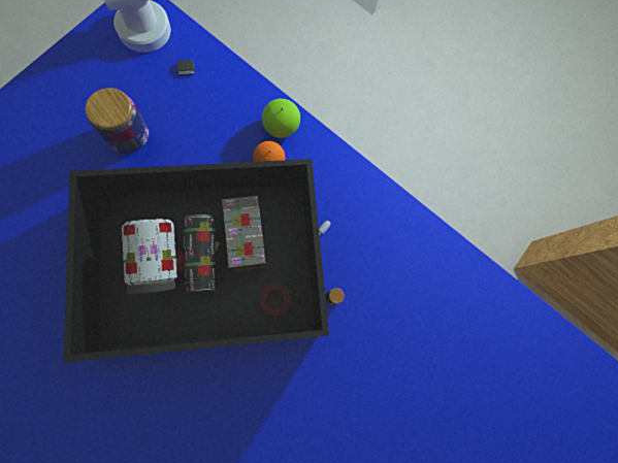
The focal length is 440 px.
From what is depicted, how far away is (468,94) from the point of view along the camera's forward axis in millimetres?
2038

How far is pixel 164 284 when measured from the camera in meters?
0.72

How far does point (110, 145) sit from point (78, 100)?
0.440 feet

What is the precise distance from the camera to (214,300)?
819mm

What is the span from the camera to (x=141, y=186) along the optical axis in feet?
2.62

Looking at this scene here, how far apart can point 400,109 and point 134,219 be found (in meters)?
1.47

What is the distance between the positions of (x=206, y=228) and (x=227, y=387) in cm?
28.4

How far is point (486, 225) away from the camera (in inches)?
75.42

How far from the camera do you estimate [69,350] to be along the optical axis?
0.67m

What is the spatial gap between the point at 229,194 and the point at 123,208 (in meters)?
0.20

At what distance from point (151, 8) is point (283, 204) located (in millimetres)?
458

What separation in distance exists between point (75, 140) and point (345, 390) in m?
0.70

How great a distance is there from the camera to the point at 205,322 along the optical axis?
810 millimetres

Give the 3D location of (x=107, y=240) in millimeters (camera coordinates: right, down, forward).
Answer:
(-372, 17, 822)

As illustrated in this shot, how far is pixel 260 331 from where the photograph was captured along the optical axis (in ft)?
2.68

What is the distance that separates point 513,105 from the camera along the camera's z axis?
6.720 ft

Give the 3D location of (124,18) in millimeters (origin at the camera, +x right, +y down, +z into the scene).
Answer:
(-356, -411, 841)

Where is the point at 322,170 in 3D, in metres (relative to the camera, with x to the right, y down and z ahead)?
(0.027, -0.123, 0.892)
